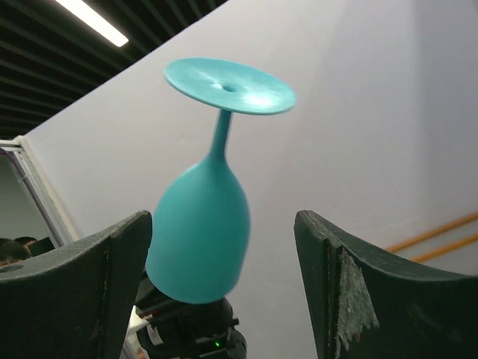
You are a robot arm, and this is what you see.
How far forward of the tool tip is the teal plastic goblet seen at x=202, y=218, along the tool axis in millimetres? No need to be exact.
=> 22 mm
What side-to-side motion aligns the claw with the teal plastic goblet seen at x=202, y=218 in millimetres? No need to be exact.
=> 16 mm left
